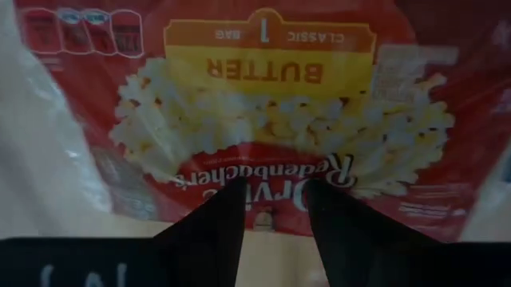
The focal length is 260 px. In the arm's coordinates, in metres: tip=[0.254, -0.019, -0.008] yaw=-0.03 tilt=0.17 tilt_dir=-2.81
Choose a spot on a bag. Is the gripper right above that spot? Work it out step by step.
Bag: at (271, 119)
Spot straight below the gripper: (281, 191)
Error right in the picture ≈ -0.004 m
Error up in the picture ≈ 0.033 m
Picture right, in the arm's axes = (cos(yaw), sin(yaw)) = (cos(-0.03), sin(-0.03)) = (1.000, -0.030)
Picture up, in the arm's axes = (-sin(yaw), cos(yaw)) = (0.030, 1.000)
Move = error right · picture right + error up · picture up = -0.004 · (1.000, -0.030) + 0.033 · (0.030, 1.000) = (-0.003, 0.033) m
Target = tip + move = (0.254, -0.019) + (-0.003, 0.033) = (0.251, 0.014) m
Distance to move = √((-0.003)² + 0.033²) = 0.033 m
Lined up (within 0.02 m)? 0.033 ≥ 0.02, so no
